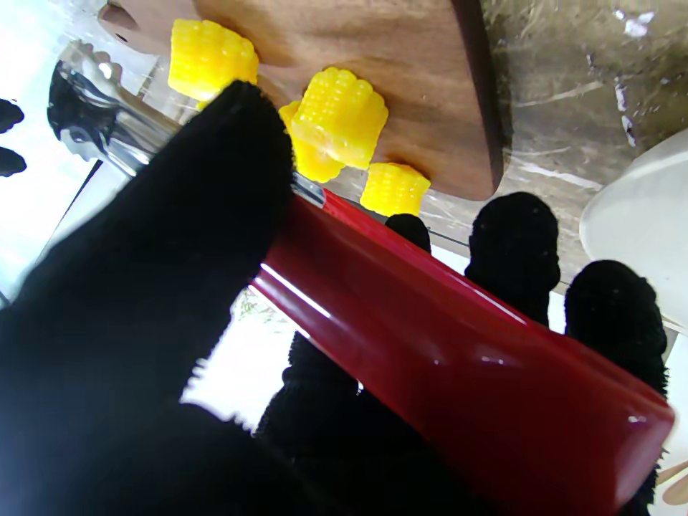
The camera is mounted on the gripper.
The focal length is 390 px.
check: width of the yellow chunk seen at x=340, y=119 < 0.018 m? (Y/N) N.
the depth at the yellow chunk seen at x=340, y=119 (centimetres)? About 19.6 cm from the camera.
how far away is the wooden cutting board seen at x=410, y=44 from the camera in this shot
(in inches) Roughly 6.1 in from the viewpoint.
